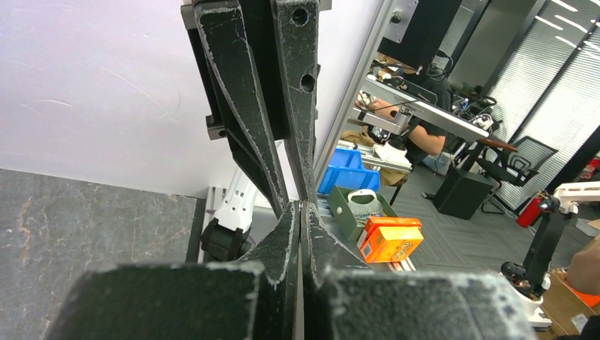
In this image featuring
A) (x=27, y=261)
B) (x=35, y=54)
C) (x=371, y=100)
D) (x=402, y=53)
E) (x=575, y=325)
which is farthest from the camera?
(x=575, y=325)

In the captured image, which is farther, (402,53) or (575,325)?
(575,325)

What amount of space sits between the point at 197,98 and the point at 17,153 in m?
0.45

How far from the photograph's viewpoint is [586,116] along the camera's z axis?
10.681 ft

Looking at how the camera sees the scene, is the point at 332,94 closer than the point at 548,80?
Yes

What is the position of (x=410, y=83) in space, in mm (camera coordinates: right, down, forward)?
(471, -389, 1367)

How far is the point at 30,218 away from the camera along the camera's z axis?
60.3cm

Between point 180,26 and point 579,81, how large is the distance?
4.36 meters

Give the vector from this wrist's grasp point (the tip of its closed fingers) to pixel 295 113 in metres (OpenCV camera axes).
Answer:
(-0.003, -0.049, 0.015)

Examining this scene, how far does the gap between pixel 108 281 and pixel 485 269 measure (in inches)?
115.87

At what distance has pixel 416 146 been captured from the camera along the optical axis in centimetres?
155.0

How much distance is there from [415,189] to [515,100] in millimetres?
1997

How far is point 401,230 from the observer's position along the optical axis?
814 mm

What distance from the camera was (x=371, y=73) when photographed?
973 millimetres

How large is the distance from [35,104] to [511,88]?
483.0 centimetres

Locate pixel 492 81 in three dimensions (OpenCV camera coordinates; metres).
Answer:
(2.606, -1.233, 4.202)

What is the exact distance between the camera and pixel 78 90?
2.237 ft

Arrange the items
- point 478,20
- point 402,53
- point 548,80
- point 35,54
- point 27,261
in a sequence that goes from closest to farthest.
1. point 27,261
2. point 35,54
3. point 402,53
4. point 548,80
5. point 478,20

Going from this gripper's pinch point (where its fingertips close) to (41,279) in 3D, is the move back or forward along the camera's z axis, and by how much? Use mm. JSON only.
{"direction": "forward", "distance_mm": 364}

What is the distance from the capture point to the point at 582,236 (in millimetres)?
3678

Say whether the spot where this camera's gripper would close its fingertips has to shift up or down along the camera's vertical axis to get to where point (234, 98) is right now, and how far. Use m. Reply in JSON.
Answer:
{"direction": "up", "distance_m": 0.056}

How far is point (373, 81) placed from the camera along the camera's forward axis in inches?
35.78

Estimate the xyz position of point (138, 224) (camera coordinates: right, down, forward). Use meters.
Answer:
(-0.374, 0.120, 0.683)

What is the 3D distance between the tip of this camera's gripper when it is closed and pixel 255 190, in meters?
0.41

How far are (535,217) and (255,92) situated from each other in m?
4.25

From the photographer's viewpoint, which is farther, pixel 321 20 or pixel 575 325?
pixel 575 325

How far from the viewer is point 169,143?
2.580 feet
